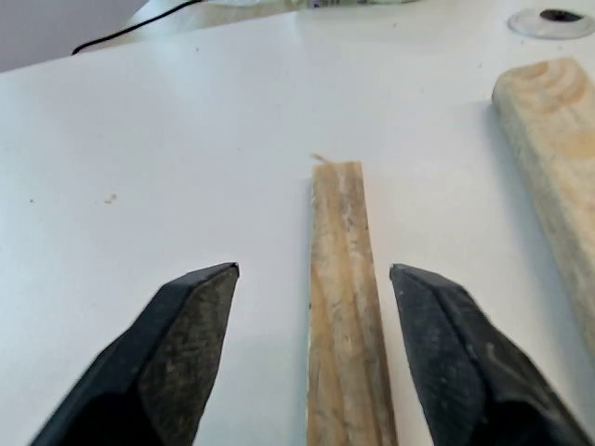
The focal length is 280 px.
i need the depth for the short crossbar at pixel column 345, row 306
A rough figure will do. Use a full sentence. Looking through the camera, the short crossbar at pixel column 345, row 306 is about 10 centimetres away.
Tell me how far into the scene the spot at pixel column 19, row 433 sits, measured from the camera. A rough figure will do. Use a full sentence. The distance from the camera to the spot at pixel column 19, row 433 comes out to 10 centimetres.
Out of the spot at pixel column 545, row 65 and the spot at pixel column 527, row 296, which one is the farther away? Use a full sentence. Checking the spot at pixel column 545, row 65 against the spot at pixel column 527, row 296, the farther from the camera turns out to be the spot at pixel column 545, row 65.
